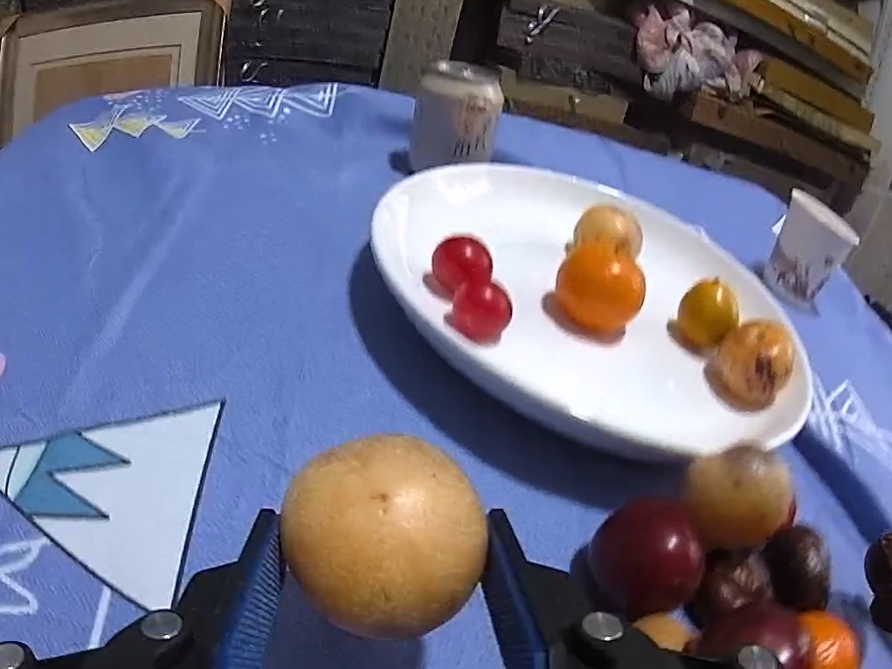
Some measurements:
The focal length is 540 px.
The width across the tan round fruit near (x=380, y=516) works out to 4.4 centimeters.
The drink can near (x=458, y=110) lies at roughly 33.9 centimeters from the camera.
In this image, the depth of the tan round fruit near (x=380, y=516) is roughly 10.5 centimeters.
